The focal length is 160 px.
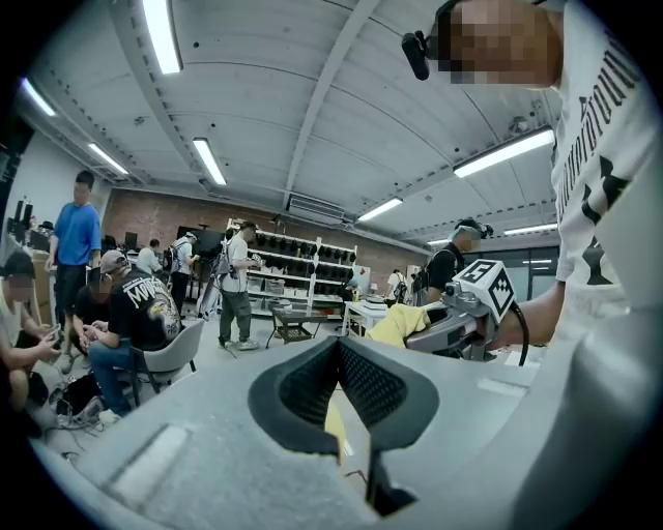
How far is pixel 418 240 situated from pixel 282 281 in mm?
4579

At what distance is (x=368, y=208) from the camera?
12.491ft

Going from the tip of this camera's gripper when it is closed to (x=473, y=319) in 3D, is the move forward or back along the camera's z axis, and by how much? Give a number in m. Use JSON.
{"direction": "forward", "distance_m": 0.057}

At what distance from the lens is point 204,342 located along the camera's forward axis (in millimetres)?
1710

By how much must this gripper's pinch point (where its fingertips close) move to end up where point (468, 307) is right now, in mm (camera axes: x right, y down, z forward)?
(184, 13, 69)

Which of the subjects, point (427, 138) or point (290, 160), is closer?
point (427, 138)

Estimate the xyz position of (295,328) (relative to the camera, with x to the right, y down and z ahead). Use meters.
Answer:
(-0.580, 1.006, 2.217)

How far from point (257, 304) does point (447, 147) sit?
14.122 feet

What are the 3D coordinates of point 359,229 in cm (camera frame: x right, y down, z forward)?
(77.6, -99.2, 465.0)

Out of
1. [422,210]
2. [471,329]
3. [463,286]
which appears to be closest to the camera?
[471,329]

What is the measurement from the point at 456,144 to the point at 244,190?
14.096 ft

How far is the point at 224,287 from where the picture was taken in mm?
1697

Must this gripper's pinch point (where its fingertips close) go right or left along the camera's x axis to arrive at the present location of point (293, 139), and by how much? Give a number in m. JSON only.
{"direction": "left", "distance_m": 0.585}

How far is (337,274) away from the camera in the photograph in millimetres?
3972

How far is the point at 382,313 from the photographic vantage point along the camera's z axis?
2.015 metres

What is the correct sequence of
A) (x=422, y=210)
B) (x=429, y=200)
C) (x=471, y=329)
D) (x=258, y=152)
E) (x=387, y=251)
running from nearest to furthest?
(x=471, y=329), (x=258, y=152), (x=429, y=200), (x=422, y=210), (x=387, y=251)

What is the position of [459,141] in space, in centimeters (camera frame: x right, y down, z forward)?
(153.0, -148.1, 131.8)

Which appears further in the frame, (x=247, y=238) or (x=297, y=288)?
(x=297, y=288)

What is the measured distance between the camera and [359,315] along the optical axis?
222.0 centimetres

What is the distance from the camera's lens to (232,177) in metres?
2.875

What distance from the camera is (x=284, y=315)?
1788 mm

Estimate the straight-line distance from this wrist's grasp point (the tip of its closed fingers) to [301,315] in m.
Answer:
1.972

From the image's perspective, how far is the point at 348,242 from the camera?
468.5cm

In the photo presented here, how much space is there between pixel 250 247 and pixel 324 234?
80.86 inches

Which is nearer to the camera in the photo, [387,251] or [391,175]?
[391,175]

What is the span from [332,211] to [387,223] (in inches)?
72.42

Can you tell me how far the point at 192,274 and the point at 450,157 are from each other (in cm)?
457.7
